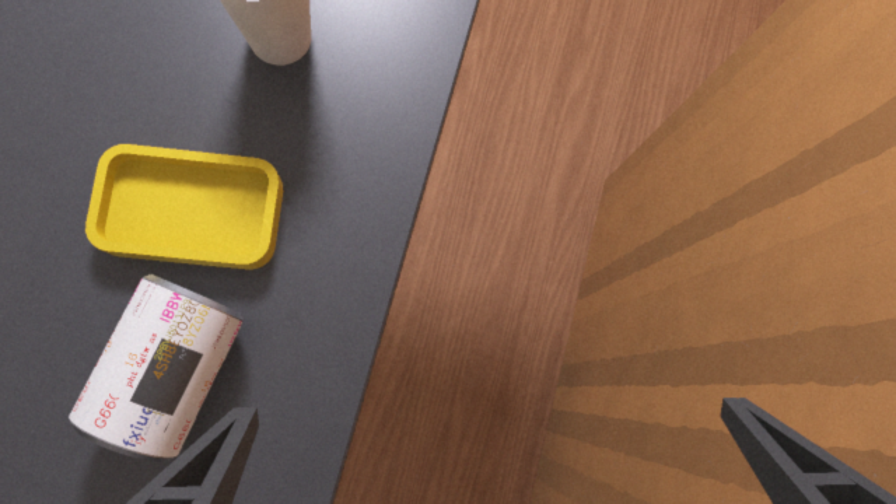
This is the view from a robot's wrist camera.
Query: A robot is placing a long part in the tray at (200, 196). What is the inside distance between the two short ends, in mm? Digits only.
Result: 121
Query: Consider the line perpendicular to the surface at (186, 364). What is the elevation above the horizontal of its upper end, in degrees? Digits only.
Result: 49
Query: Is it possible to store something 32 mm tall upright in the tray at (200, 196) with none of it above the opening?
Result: No
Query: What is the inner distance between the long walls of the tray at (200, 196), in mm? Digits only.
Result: 69
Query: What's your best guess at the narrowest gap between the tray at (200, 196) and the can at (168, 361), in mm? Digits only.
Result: 18
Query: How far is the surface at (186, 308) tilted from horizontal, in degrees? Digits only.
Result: 15
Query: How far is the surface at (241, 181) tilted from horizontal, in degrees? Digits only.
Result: 0
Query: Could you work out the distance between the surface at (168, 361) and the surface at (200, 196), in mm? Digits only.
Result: 144
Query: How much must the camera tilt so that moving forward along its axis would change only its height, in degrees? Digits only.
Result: 12
